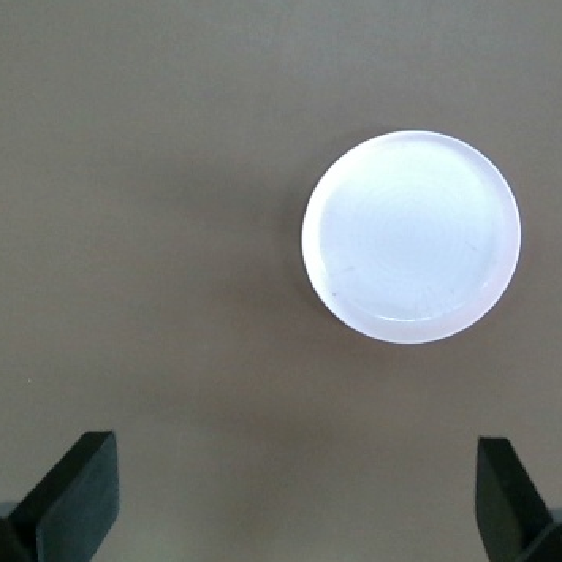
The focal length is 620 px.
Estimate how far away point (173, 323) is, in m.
0.540
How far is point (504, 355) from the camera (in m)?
0.553
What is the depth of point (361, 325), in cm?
53.6
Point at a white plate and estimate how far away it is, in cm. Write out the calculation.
Position in the image: (410, 244)
Endpoints: (303, 237), (520, 237)
Apparent size = 520 - 303 = 217 px
Actual size ~ 18.4 cm
Distance = focal length * actual size / apparent size = 620 * 18.4 / 217 = 52.6 cm
